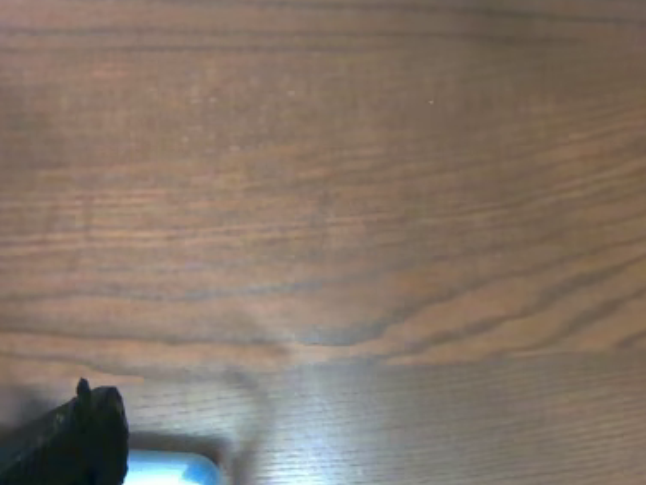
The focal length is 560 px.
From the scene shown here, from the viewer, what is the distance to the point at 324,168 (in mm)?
337

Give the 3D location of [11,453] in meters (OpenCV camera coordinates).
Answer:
(-0.039, 0.026, 0.076)

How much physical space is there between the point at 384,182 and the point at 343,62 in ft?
0.255

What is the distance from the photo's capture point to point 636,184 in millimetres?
317

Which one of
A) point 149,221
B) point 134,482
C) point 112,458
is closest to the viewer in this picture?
point 112,458

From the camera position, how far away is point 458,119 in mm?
330

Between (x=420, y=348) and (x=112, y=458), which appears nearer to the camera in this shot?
(x=112, y=458)

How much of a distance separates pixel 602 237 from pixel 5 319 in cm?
35.8

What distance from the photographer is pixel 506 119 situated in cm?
32.7

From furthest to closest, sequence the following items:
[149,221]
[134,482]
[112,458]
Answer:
1. [149,221]
2. [134,482]
3. [112,458]

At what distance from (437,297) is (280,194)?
11.3 cm

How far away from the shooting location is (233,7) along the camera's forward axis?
0.346 metres

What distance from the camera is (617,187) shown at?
0.318 metres

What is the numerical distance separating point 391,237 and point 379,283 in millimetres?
29

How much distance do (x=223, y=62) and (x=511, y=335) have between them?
23.9 centimetres

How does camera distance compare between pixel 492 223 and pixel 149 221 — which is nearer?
pixel 492 223

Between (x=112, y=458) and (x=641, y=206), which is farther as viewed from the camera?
(x=641, y=206)

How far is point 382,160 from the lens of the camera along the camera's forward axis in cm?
33.4

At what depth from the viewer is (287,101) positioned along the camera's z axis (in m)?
0.341

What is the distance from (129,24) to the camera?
0.352m

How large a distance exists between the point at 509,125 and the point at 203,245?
19.8 centimetres

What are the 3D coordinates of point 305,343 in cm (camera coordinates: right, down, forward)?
(-0.9, 6.0, 33.5)

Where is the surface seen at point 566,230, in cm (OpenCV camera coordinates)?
(14.8, -0.7, 32.1)
